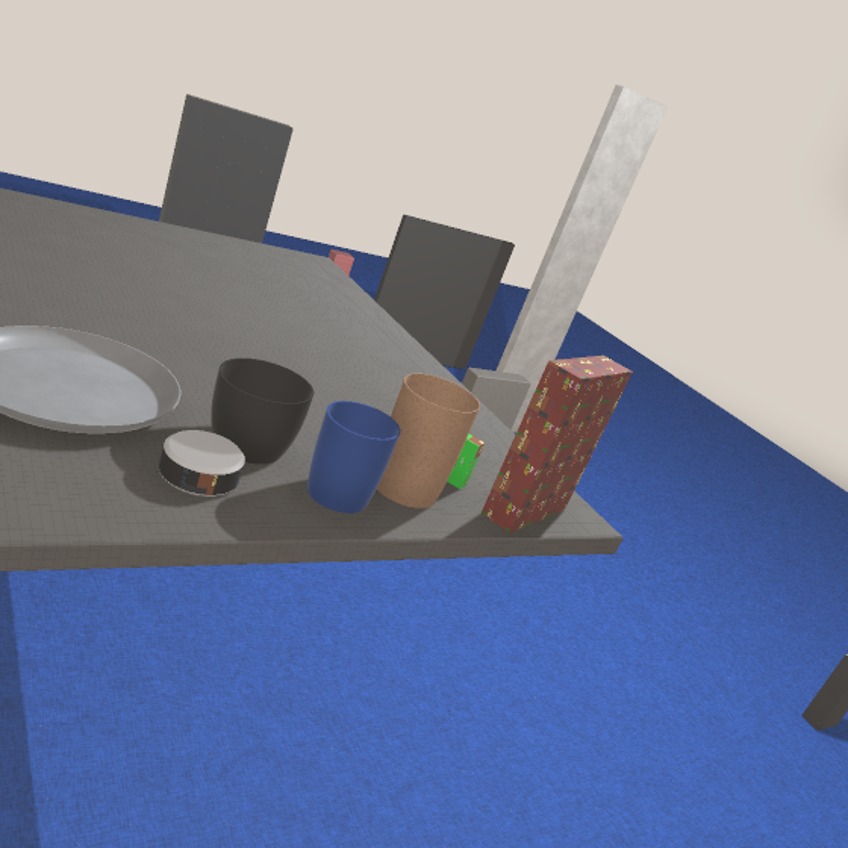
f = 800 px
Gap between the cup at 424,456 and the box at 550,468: 54 mm
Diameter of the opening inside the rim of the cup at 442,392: 93 mm
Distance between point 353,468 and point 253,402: 132 mm
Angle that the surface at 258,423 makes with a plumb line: 4 degrees
